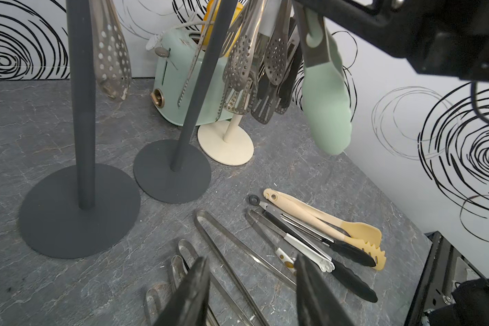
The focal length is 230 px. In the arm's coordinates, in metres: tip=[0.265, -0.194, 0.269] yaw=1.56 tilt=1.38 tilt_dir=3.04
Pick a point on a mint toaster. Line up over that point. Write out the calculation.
Mint toaster: at (173, 80)
Spot straight below the gripper: below the picture
Error right in the picture ≈ -0.092 m
Error up in the picture ≈ 0.362 m
Picture right, in the arm's axes = (cos(yaw), sin(yaw)) = (cos(1.56), sin(1.56)) = (0.011, 1.000)
Picture up, in the arm's axes = (-sin(yaw), cos(yaw)) = (-1.000, 0.011)
Move = error right × picture right + error up × picture up = -0.092 × (0.011, 1.000) + 0.362 × (-1.000, 0.011) = (-0.363, -0.088) m
New position = tip + move = (0.265, -0.194) + (-0.363, -0.088) = (-0.098, -0.282) m
Length of the move = √((-0.363)² + (-0.088)²) = 0.374 m
Lined up to begin with (within 0.02 m)? 0.374 ≥ 0.02, so no
